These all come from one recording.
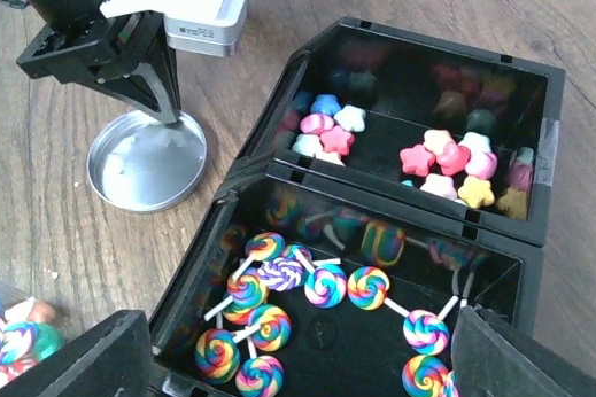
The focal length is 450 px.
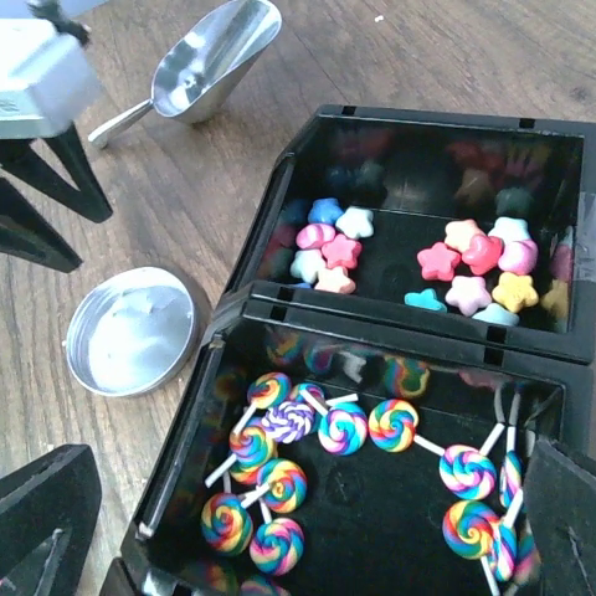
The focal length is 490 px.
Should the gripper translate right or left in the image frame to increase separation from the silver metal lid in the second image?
right
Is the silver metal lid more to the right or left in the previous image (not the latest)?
left
